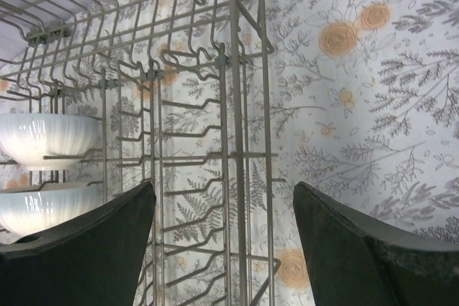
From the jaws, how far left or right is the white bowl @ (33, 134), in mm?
About 213 mm left.
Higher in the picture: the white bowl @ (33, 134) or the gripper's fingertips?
The white bowl @ (33, 134) is higher in the picture.
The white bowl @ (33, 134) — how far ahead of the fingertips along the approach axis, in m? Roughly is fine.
Roughly 0.13 m ahead of the tips.
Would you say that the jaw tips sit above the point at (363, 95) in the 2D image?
No.
